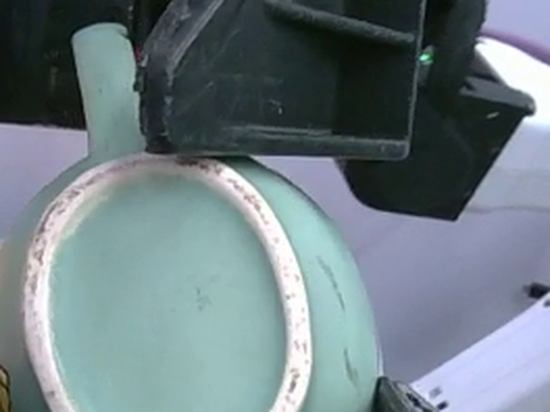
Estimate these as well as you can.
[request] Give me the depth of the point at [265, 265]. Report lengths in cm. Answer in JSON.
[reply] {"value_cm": 11.6}
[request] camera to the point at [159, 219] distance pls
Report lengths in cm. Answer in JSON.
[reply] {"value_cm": 11.8}
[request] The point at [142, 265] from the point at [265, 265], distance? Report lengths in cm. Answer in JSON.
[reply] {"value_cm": 1.8}
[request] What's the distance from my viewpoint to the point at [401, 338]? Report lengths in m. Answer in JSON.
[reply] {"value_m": 0.862}
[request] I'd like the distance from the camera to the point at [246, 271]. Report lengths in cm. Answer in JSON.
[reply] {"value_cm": 11.5}
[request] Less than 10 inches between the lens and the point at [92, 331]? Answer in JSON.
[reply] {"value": true}
